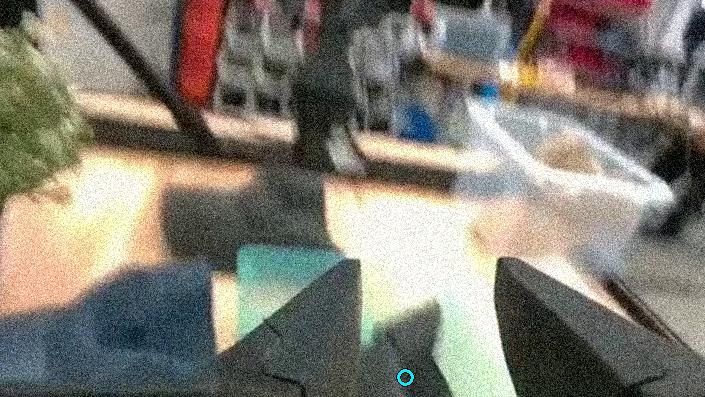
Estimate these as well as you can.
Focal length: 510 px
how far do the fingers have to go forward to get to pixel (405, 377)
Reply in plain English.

The approach depth from the fingertips to pixel (405, 377) is about 210 mm.

